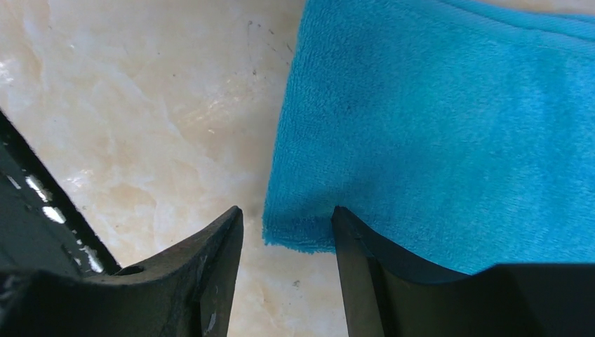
Input: How should I move, left or right, to get my gripper in line with the plain turquoise terry towel @ 436,131?
Output: right
Input: Estimate the distance from the camera to the plain turquoise terry towel @ 436,131. [centimeters] Digits only.
Output: 14.2
